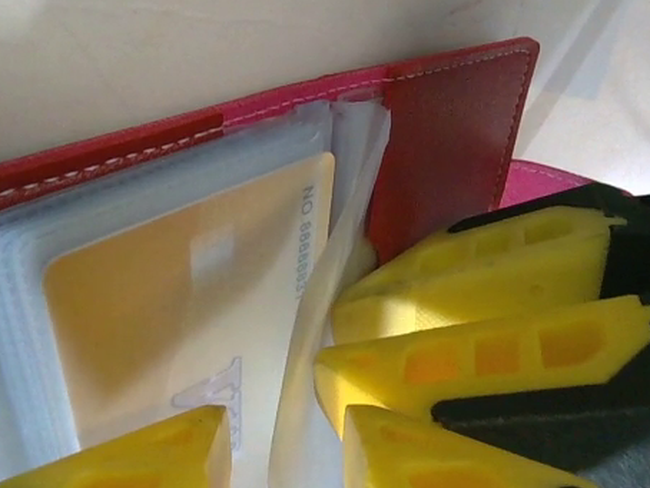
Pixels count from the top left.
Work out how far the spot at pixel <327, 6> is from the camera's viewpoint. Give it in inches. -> About 3.9in.
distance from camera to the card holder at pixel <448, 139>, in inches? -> About 5.5in.
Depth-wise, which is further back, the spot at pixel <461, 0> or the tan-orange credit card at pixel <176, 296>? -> The spot at pixel <461, 0>.
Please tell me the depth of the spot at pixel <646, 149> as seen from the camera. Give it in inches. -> About 13.3in.
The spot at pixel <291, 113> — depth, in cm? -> About 9.7cm.
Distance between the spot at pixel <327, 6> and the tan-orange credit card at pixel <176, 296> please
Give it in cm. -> About 5.6cm.
